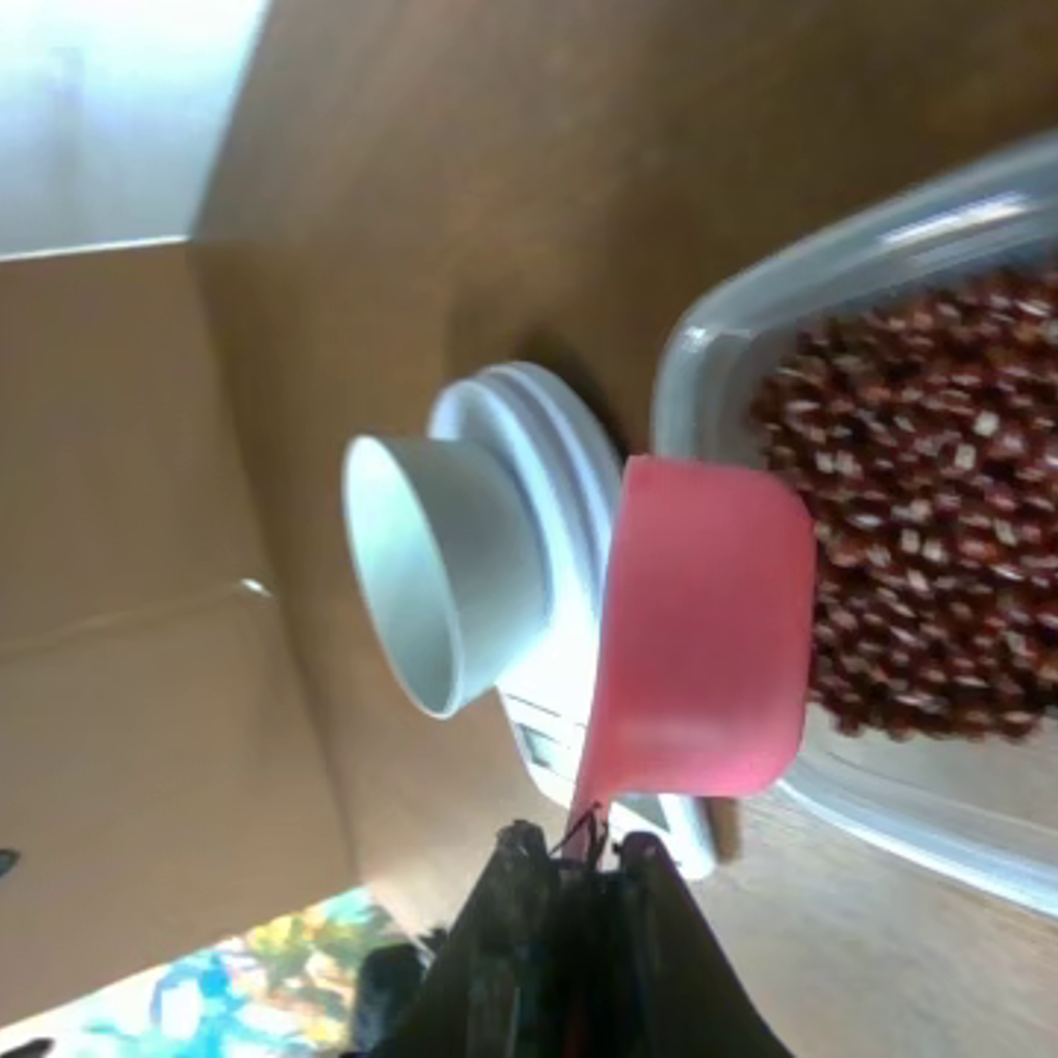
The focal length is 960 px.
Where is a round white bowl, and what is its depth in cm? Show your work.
Pixel: (442, 533)
Edges: (417, 439), (481, 693)
Size in the image = √((481 - 417)² + (693 - 439)²) = 262 px
True size ≈ 10.2 cm
Depth = focal length · true size / size in the image = 960 · 10.2 / 262 = 37.4 cm
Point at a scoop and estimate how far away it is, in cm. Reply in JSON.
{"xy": [697, 718], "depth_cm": 10.4}
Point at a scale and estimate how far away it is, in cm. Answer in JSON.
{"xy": [506, 409], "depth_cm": 37.8}
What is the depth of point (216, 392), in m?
1.13
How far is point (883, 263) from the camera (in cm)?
16.3
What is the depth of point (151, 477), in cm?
109.8
